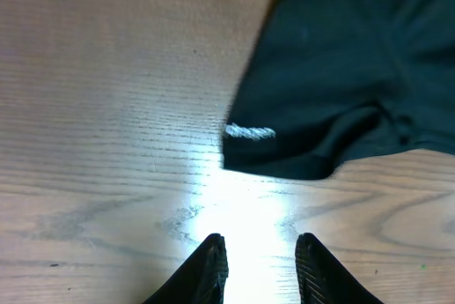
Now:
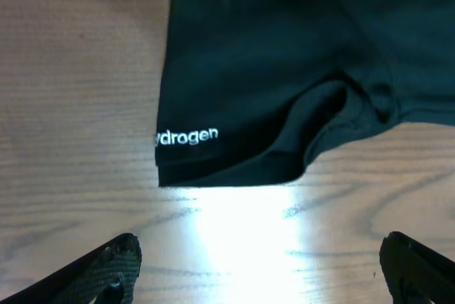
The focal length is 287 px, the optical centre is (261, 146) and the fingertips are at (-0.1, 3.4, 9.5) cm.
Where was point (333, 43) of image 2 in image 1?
[375, 79]
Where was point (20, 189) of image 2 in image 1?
[114, 163]
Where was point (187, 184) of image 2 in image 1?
[243, 170]
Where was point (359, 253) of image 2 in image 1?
[367, 252]
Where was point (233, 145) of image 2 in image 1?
[284, 145]
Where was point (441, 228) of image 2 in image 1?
[434, 239]
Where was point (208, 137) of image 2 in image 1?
[267, 136]
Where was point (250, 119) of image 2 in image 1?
[300, 126]
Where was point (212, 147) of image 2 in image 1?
[268, 144]
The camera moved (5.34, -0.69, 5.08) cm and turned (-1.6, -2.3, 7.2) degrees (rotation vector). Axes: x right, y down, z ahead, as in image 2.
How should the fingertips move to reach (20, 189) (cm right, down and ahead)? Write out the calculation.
Match in image 1: (114, 163)
Lens distortion: small
With the camera's turn undone = (114, 163) rotated by (1.6, 2.3, -7.2) degrees = (131, 172)
Disparity in x = 131 - 20 = 111 px
Pixels from centre = 131 - 261 = -130 px
Depth = (focal length * move right - pixels from centre * move ahead) / disparity = (287 * 5.34 - (-130) * 5.08) / 111 = (1532.58 - (-660.4)) / 111 = 2192.98 / 111 = 19.8 cm
Right of the camera: about -16.9 cm
Down from the camera: about 2.9 cm
From the fingertips = (right, down, depth) - fingertips = (-16.9, 2.9, 19.8) - (-0.1, 3.4, 9.5) = (-16.8, -0.5, 10.3) cm
If I closed now, would that point be between the fingertips? no
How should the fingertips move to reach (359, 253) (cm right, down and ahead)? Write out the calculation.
Match in image 1: (367, 252)
Lens distortion: small
With the camera's turn undone = (367, 252) rotated by (1.6, 2.3, -7.2) degrees = (391, 230)
Disparity in x = 391 - 359 = 32 px
Pixels from centre = 391 - 261 = 130 px
Depth = (focal length * move right - pixels from centre * move ahead) / disparity = (287 * 5.34 - 130 * 5.08) / 32 = (1532.58 - 660.4) / 32 = 872.18 / 32 = 27.3 cm
Right of the camera = (x - centre x) * depth / focal length = (359 - 261) * 27.3 / 287 = 9.3 cm
Down from the camera = (y - centre y) * depth / focal length = (253 - 146) * 27.3 / 287 = 10.2 cm
From the fingertips = (right, down, depth) - fingertips = (9.3, 10.2, 27.3) - (-0.1, 3.4, 9.5) = (9.4, 6.8, 17.8) cm
If I closed now, would that point be between the fingertips? no
